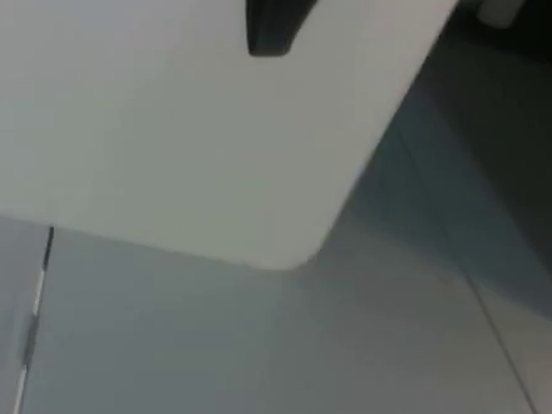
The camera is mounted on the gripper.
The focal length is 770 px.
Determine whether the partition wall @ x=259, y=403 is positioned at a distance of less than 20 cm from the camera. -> No
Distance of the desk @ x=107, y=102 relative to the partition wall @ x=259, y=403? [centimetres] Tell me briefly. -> Around 22.3 cm.
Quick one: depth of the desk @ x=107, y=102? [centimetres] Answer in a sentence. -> It's 51.3 cm away.
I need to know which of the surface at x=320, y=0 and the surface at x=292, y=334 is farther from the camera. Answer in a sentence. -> My answer is the surface at x=292, y=334.
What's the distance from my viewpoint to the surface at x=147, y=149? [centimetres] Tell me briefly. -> Around 53.9 cm.
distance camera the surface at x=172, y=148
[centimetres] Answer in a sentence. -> The surface at x=172, y=148 sits about 54.0 cm away.
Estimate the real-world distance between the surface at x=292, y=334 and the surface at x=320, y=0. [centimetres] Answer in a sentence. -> I'd say 23.7 cm.
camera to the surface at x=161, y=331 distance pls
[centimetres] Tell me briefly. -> Roughly 51.8 cm.
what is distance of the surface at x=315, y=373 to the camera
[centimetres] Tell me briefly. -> Looks like 53.7 cm.
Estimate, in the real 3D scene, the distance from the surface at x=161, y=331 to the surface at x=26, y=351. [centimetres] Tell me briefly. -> 9.2 cm
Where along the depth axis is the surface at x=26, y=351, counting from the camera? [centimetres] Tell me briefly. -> 46.4 cm or so.
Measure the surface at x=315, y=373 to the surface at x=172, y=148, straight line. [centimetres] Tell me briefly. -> About 18.7 cm, straight-line.
